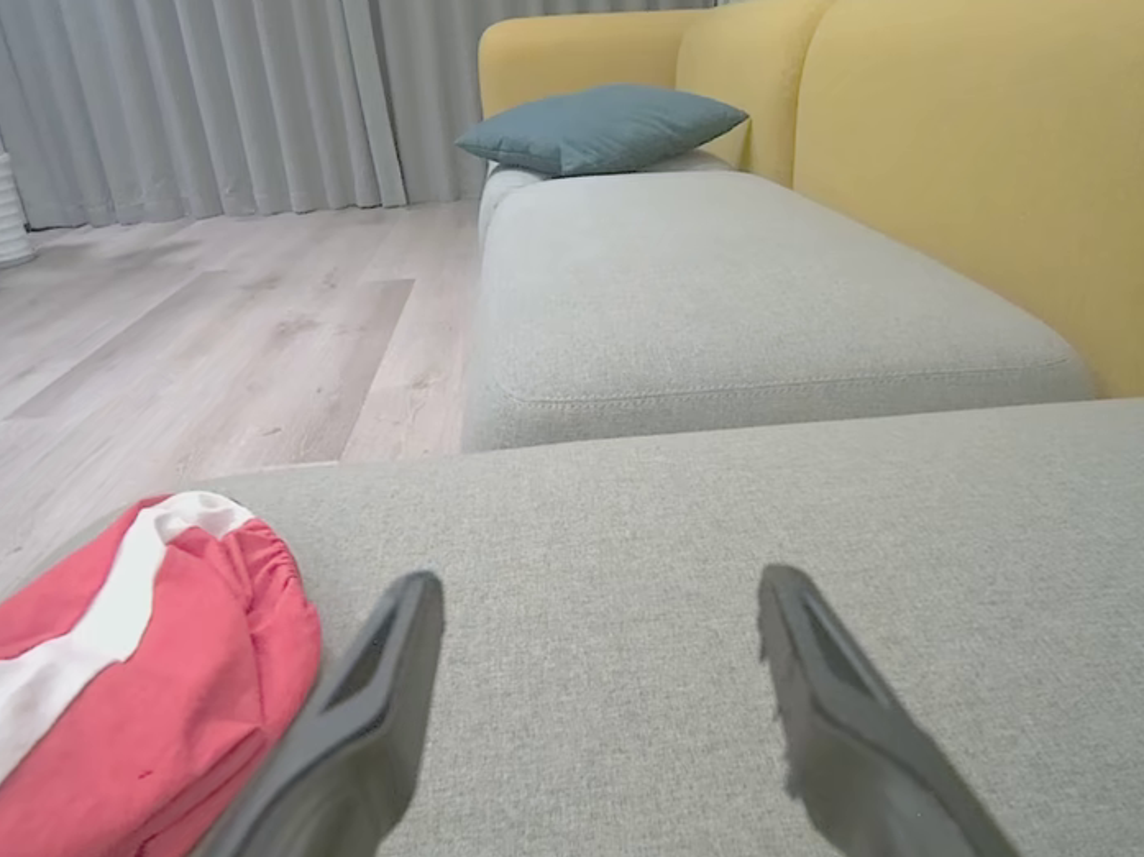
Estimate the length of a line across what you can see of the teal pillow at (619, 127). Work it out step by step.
Physical size ≈ 64.3 cm
Edge pixels: (458, 139), (744, 119)
Apparent size = √((744 − 458)² + (139 − 119)²) = 287 px
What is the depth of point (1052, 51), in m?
0.78
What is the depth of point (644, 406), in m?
0.66
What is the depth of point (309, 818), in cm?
6.8
